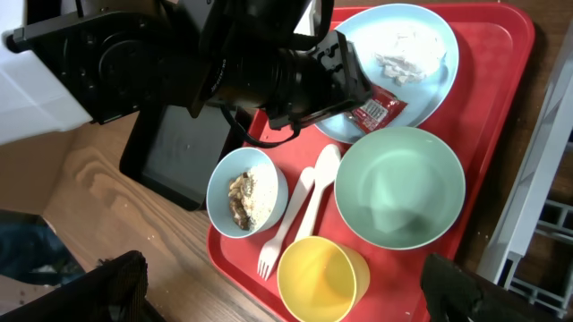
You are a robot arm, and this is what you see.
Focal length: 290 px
measured distance the light blue bowl located at (245, 157) to the mint green bowl located at (400, 180) (centimeters):
20.3
object width the mint green bowl located at (400, 180) (centimeters):
11.9
